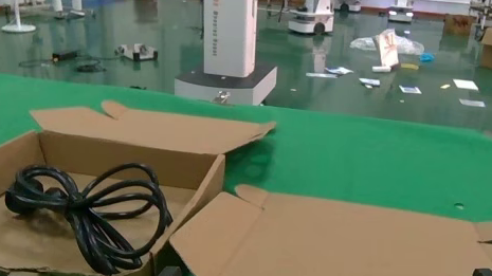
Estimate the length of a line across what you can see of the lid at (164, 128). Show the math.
Physical size ≈ 31.5 cm
Edges: (31, 111), (256, 140)
Size in the image = sqrt((256 - 31)^2 + (140 - 111)^2) = 227 px
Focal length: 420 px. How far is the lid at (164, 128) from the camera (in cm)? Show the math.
Depth = focal length * physical size / size in the image = 420 * 31.5 / 227 = 58.3 cm
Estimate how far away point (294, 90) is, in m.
3.37
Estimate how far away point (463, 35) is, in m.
6.02
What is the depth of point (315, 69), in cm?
397.9
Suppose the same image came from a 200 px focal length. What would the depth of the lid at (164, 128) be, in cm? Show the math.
Depth = focal length * physical size / size in the image = 200 * 31.5 / 227 = 27.8 cm
